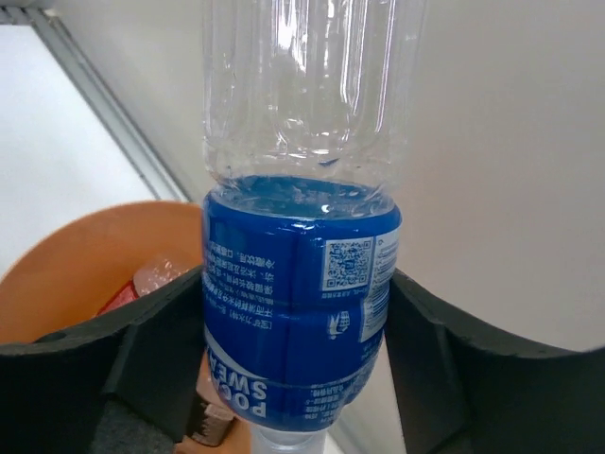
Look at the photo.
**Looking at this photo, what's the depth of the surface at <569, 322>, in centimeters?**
31.3 cm

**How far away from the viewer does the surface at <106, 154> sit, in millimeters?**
582 mm

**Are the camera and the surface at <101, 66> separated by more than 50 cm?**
yes

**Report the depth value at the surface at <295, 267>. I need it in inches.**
3.9 in

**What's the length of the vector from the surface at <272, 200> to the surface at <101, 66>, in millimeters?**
711 mm

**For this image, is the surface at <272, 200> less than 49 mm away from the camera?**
no

